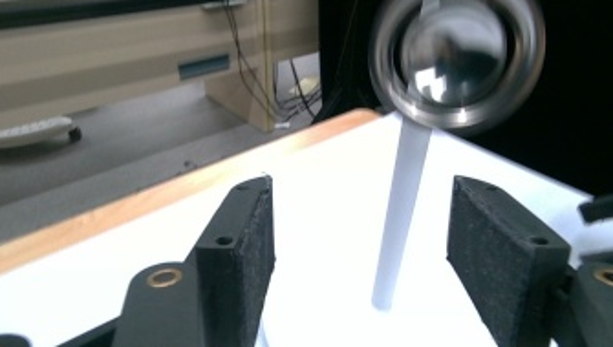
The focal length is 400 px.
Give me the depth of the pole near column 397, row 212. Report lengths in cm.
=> Around 28.7 centimeters.
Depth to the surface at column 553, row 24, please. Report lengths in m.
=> About 1.025 meters from the camera.
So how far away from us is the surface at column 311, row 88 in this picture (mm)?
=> Depth: 2182 millimeters.
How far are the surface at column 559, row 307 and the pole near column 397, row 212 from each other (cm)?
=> Roughly 22.1 centimeters in a straight line.
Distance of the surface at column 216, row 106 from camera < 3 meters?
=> yes
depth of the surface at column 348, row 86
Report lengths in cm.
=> 146.6 centimeters.
